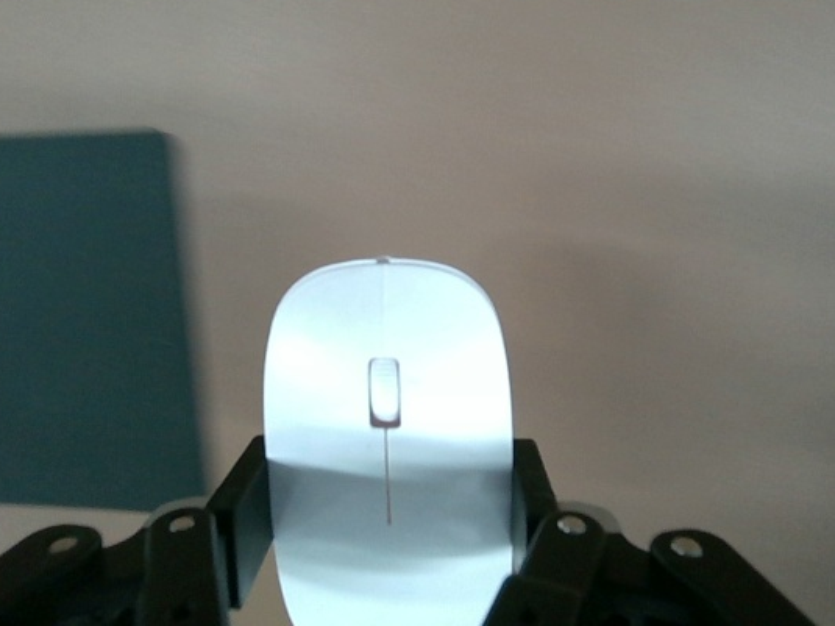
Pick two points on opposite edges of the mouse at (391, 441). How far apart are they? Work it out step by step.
Actual size ≈ 5.4 cm
Edge pixels: (266, 441), (511, 441)
Size in pixels = 511 - 266 = 245 px
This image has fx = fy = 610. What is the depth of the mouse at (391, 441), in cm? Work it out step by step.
Depth = focal length · actual size / size in pixels = 610 · 5.4 / 245 = 13.4 cm
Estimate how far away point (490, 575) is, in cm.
13.6
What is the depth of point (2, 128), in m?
0.297
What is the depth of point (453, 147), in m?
0.274
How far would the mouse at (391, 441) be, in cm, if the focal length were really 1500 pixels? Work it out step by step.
Depth = focal length · actual size / size in pixels = 1500 · 5.4 / 245 = 33.1 cm
